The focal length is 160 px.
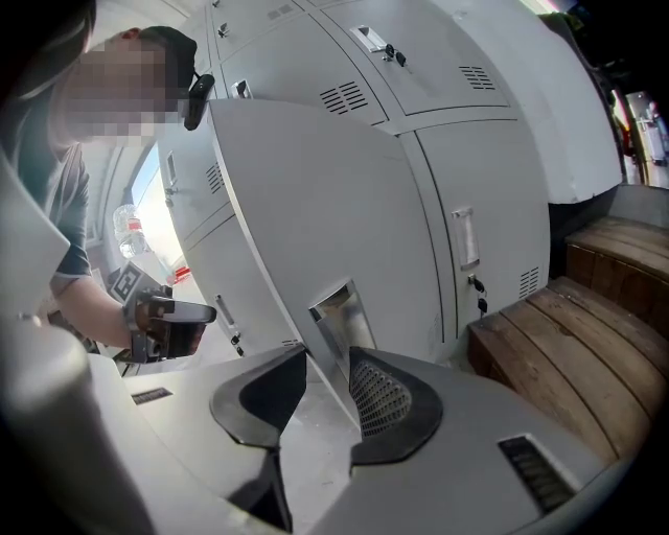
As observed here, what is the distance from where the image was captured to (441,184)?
20.9 centimetres

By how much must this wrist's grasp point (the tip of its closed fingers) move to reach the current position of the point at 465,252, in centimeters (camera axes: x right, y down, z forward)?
(24.4, -8.2, 12.6)

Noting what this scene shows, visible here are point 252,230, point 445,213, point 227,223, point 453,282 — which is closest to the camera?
point 252,230

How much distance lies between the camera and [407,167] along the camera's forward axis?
0.203 m

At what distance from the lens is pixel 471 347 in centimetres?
25.6

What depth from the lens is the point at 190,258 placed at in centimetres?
36.1

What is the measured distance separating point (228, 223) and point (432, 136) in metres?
0.417

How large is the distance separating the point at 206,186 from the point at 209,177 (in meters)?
0.024

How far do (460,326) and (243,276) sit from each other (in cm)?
49.3

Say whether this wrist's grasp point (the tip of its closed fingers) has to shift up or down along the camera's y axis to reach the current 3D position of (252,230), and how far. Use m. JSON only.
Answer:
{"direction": "up", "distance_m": 0.074}

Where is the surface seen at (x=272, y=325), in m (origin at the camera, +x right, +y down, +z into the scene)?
(-0.147, 0.139, 0.361)

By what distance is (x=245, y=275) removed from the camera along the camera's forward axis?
12.86 inches

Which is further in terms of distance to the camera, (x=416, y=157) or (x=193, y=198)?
(x=193, y=198)

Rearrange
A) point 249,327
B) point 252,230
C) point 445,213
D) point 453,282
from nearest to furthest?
point 252,230
point 445,213
point 453,282
point 249,327

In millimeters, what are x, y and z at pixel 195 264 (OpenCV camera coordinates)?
(-383, -11, 363)

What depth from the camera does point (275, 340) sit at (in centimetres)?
37.8

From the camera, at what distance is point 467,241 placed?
22.6cm

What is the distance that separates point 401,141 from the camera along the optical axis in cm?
20.0

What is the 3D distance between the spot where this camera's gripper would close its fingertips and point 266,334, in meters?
0.343

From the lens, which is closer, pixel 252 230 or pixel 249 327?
pixel 252 230

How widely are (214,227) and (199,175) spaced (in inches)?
5.60

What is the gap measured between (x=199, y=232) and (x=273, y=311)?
279mm

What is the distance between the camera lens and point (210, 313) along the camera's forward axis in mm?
213

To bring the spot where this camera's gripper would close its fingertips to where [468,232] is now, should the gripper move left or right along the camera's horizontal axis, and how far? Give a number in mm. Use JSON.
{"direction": "right", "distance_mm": 244}

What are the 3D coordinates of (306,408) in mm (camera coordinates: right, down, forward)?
(-73, 399, 362)

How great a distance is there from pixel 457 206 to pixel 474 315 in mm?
227

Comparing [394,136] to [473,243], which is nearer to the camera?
[394,136]
